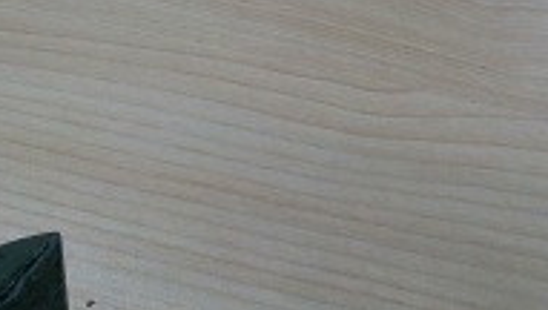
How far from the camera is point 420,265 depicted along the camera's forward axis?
0.144 m

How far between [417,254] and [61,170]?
0.093 meters

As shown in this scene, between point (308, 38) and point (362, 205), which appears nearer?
point (362, 205)

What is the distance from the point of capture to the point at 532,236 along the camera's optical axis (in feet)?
0.490

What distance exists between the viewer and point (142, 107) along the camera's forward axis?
0.179 meters

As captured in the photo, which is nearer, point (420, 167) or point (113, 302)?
point (113, 302)

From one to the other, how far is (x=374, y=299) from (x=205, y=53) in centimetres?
9.5

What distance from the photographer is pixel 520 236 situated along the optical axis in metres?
0.149

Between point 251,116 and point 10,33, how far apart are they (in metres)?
0.086

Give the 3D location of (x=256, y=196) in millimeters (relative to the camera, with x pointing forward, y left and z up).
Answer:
(157, 4, -11)

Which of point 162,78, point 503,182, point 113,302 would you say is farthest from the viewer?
point 162,78

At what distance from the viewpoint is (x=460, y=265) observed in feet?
0.472

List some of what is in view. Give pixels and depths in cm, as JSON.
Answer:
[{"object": "bare wooden table", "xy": [305, 64], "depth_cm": 19.1}]

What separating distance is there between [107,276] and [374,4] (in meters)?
0.126

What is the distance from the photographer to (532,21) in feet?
0.674

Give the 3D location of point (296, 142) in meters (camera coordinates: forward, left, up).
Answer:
(0.170, -0.006, 0.003)

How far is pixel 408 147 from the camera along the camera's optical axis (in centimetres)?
16.9

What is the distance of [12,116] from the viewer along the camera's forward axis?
0.177 meters
